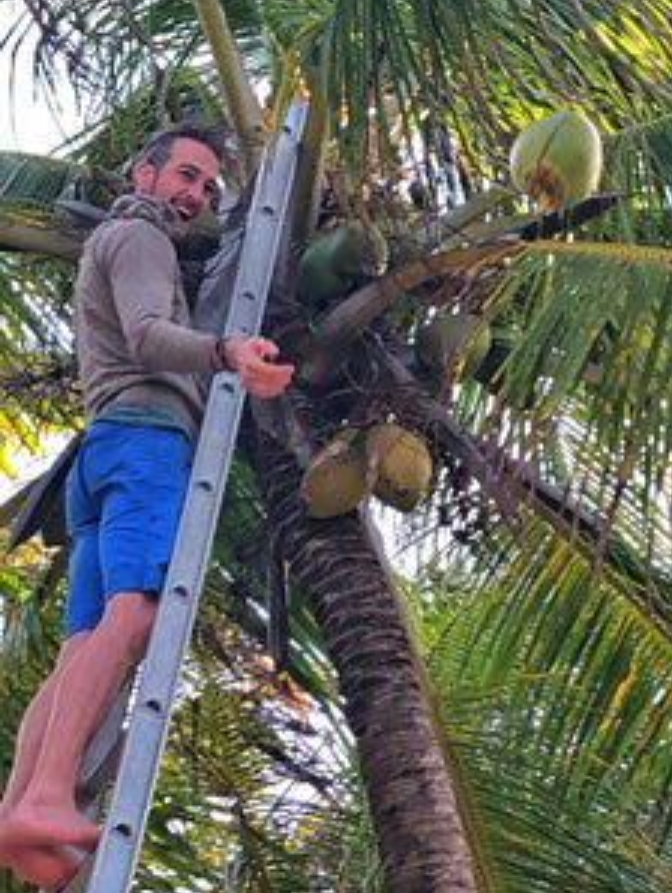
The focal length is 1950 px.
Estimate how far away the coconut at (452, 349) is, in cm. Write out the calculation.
Endpoints: (414, 344), (492, 344)
True size ≈ 16.0 cm
Size in the image = 492 - 414 = 78 px
Distance from the camera = focal length * true size / size in the image = 1950 * 16.0 / 78 = 400.0 cm
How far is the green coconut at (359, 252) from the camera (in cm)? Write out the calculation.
Endpoints: (352, 219), (352, 277)
True size ≈ 12.1 cm
Size in the image = 277 - 219 = 58 px
Distance from the camera = focal length * true size / size in the image = 1950 * 12.1 / 58 = 406.8 cm
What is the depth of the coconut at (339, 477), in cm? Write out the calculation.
Endpoints: (335, 439), (335, 518)
True size ≈ 15.7 cm
Size in the image = 518 - 439 = 79 px
Distance from the camera = focal length * true size / size in the image = 1950 * 15.7 / 79 = 387.5 cm
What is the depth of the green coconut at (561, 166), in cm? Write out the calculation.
Endpoints: (556, 112), (556, 211)
True size ≈ 18.5 cm
Size in the image = 211 - 112 = 99 px
Distance from the camera = focal length * true size / size in the image = 1950 * 18.5 / 99 = 364.4 cm
